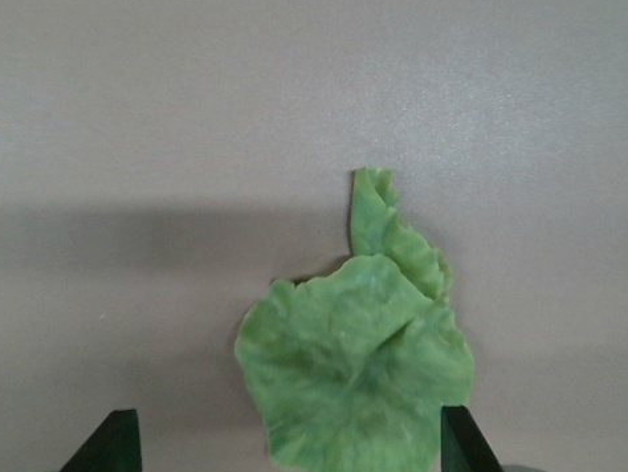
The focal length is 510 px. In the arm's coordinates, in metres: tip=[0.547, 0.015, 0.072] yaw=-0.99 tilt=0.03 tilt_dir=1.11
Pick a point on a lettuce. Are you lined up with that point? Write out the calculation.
Lettuce: at (357, 370)
Where the gripper would land: (301, 350)
Offset right in the picture: about 0.025 m
Offset up in the picture: about -0.009 m
Picture right, in the arm's axes = (cos(yaw), sin(yaw)) = (cos(-0.99), sin(-0.99)) = (0.549, -0.836)
Picture up, in the arm's axes = (-sin(yaw), cos(yaw)) = (0.836, 0.549)
Move = offset right * picture right + offset up * picture up = 0.025 * (0.549, -0.836) + (-0.009) * (0.836, 0.549) = (0.006, -0.026) m
Goal = tip + move = (0.547, 0.015) + (0.006, -0.026) = (0.553, -0.011) m
Distance to move = sqrt(0.006^2 + (-0.026)^2) = 0.027 m
Lined up (within 0.02 m)? 0.027 >= 0.02, so no
